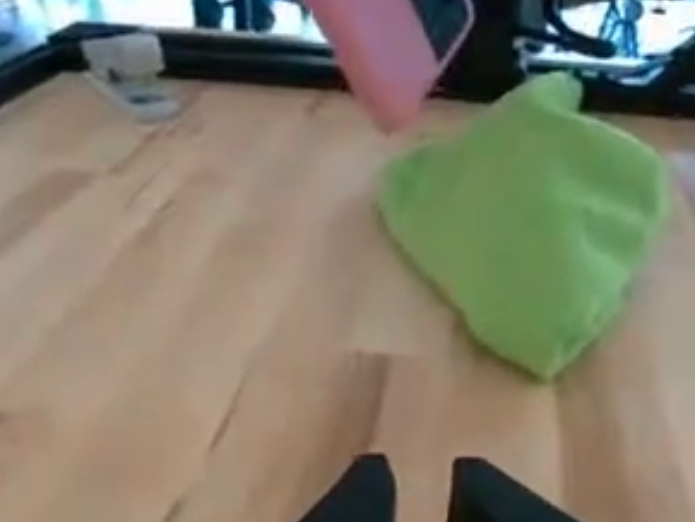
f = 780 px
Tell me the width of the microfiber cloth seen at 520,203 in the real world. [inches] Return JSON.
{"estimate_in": 4.7}

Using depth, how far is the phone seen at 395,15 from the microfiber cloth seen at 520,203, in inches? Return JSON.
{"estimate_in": 4.0}

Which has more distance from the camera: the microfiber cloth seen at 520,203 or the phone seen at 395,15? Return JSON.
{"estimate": "microfiber cloth"}

